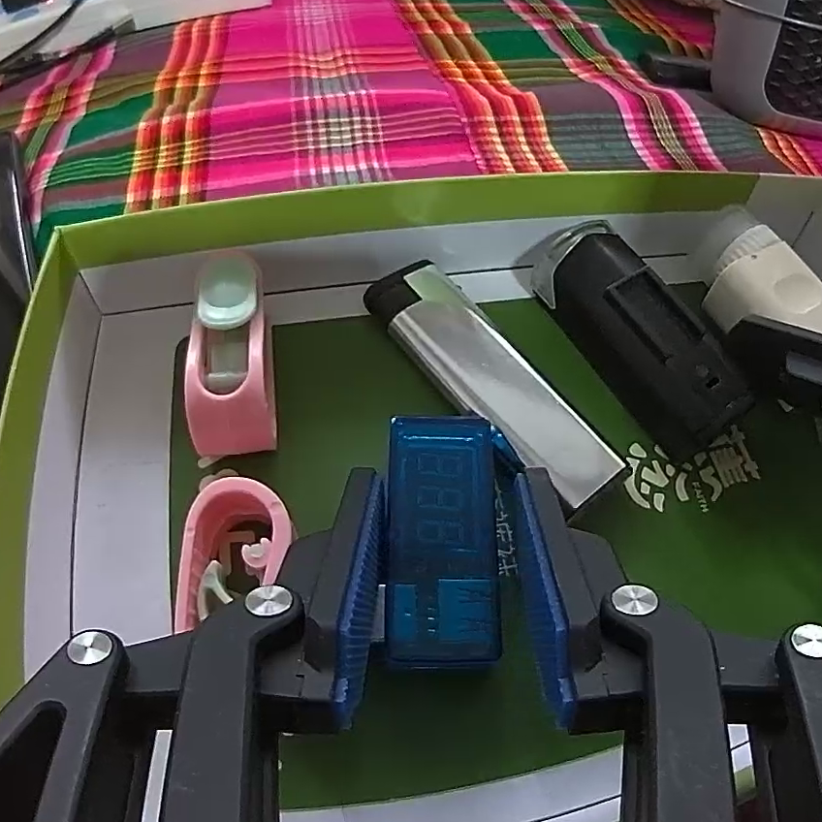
- After a horizontal mirror of the image, is the black block at (640, 333) found to the right or left of the silver lighter? Answer in JSON.
- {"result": "left"}
- If a pointer moved straight across the picture from right to left, would it pass the black block at (640, 333) before the silver lighter? Answer in JSON.
- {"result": "yes"}
- If this photo were flipped upside down, would the silver lighter appear above the blue USB meter? Answer in JSON.
- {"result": "no"}
- Rotate the picture 90 degrees anticlockwise: which edge, bottom or top, is the shallow green-rimmed box at (58, 275) now closer to? Answer in JSON.
- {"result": "bottom"}
